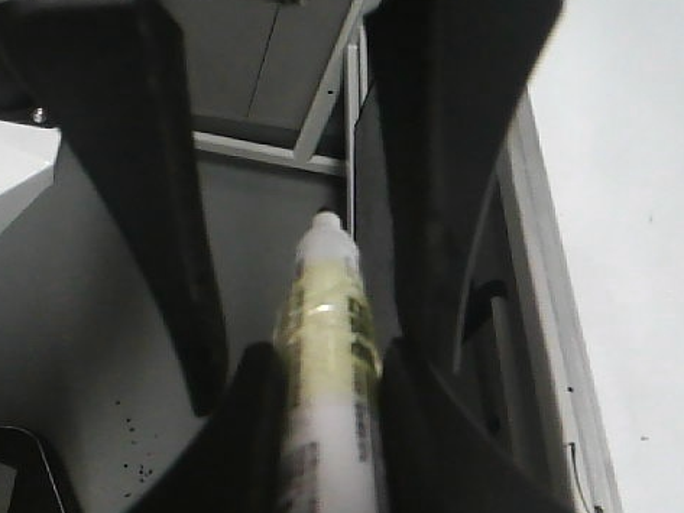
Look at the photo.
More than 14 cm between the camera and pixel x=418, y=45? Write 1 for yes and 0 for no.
0
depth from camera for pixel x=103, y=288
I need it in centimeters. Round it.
131 cm
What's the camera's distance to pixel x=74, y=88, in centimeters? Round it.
10 cm
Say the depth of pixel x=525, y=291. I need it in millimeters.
380 mm
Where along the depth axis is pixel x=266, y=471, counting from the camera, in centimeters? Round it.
8 cm
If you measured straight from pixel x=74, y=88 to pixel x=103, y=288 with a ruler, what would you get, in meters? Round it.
1.28 m
